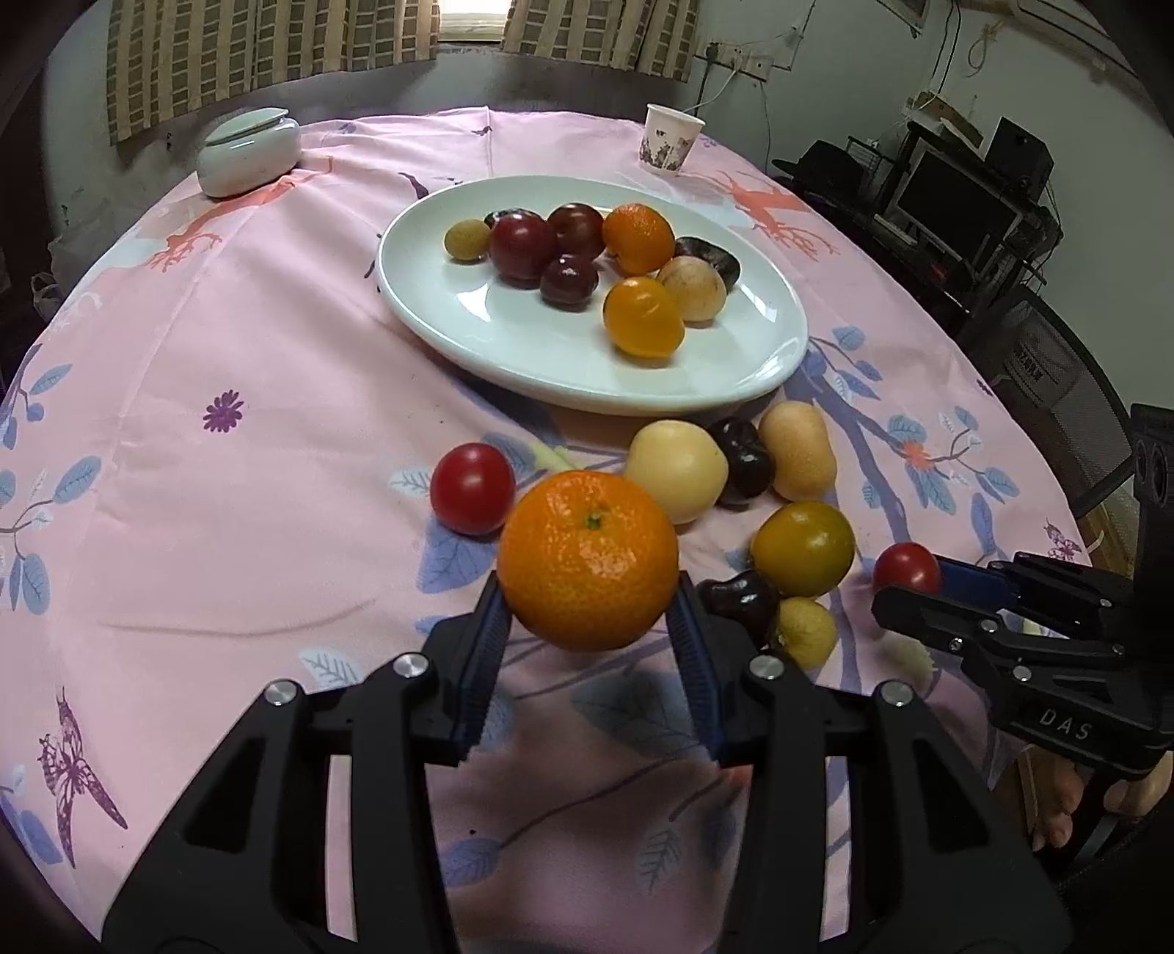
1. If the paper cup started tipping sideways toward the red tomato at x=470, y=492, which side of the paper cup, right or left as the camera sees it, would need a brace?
left
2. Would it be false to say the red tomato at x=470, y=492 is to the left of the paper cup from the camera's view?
no
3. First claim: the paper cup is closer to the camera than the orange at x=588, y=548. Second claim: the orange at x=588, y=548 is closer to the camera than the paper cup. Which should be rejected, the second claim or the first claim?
the first claim
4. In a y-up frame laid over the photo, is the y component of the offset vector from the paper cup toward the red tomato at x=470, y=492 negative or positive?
negative
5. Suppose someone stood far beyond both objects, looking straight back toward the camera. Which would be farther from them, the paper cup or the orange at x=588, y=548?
the orange
